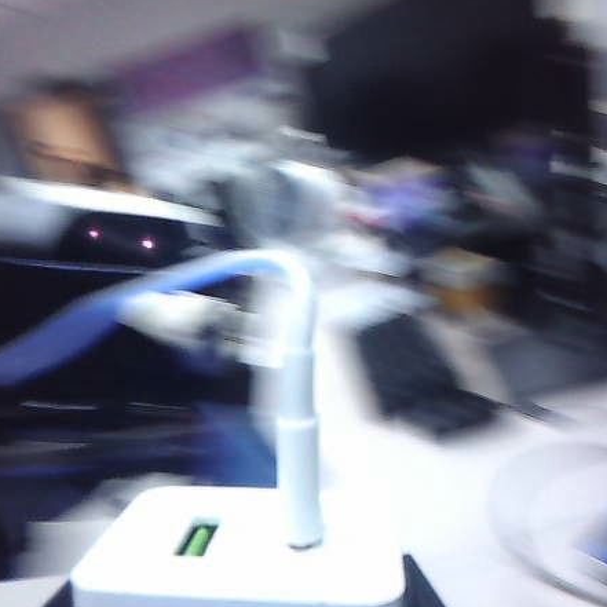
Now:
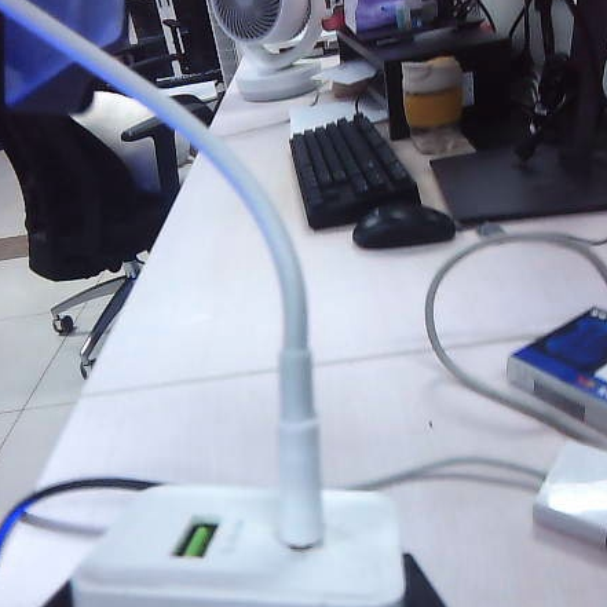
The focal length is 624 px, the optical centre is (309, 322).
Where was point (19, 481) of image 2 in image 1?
out of view
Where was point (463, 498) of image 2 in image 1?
out of view
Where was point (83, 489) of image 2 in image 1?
out of view
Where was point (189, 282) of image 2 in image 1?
hidden
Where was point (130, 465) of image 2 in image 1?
out of view
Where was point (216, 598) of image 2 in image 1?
moved
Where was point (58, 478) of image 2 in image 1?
out of view
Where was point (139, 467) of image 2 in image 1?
out of view
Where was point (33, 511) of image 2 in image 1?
out of view
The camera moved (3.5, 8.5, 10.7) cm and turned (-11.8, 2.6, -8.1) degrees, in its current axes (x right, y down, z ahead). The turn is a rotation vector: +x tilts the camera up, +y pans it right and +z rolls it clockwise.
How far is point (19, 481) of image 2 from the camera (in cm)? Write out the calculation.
Match in image 1: out of view, so can't triangulate
Estimated depth ≈ 144.7 cm
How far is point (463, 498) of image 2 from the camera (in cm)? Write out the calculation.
Match in image 1: out of view, so can't triangulate
Estimated depth ≈ 37.3 cm
